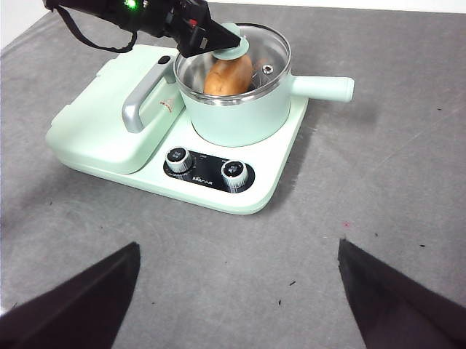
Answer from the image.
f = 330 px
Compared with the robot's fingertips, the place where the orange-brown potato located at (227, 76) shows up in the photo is higher.
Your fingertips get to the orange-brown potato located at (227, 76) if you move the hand 0.015 m left, 0.035 m up and 0.343 m forward.
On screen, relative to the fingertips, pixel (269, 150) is higher.
